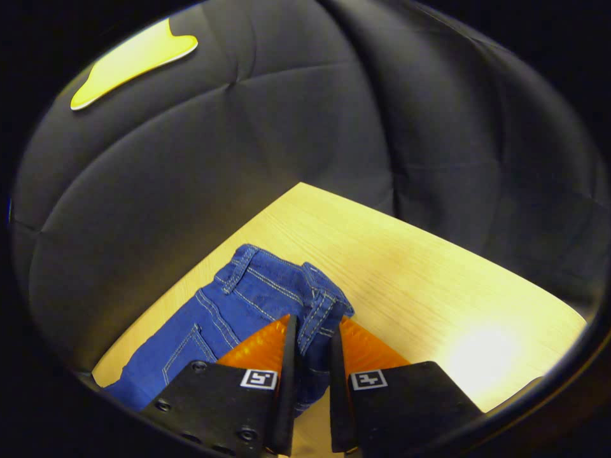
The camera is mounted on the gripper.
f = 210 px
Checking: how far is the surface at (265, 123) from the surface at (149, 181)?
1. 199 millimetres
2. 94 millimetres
1
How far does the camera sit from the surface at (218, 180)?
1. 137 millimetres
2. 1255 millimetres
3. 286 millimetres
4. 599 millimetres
3
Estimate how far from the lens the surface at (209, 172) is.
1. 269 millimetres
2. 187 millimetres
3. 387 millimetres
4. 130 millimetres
1
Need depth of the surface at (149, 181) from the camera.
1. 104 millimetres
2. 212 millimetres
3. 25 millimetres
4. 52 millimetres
2
